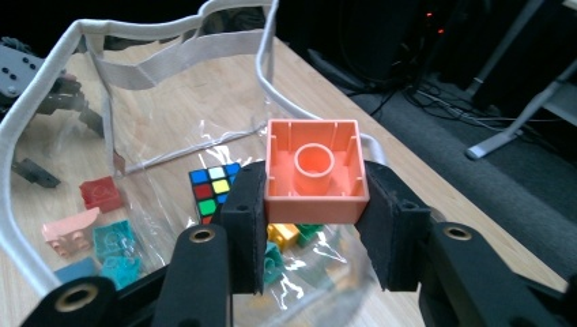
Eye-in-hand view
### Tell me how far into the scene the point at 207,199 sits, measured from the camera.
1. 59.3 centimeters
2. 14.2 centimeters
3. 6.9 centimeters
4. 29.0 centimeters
4

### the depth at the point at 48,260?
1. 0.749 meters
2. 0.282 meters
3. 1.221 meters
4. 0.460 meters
2

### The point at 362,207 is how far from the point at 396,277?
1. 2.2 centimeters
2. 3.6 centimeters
1

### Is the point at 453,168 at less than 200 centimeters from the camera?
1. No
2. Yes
2

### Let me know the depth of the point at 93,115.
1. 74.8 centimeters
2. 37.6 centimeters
2

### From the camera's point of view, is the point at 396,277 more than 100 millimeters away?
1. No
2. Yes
1

